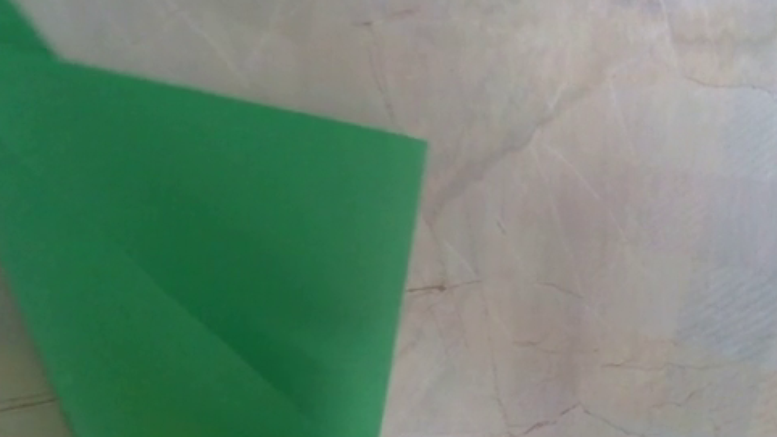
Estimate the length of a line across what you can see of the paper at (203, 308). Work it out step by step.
Real size ≈ 7.2 cm
Endpoints: (48, 377), (415, 216)
Size in pixels = sqrt((415 - 48)^2 + (377 - 216)^2) = 401 px
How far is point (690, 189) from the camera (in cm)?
22.4
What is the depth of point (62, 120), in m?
0.083
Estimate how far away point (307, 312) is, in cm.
11.7
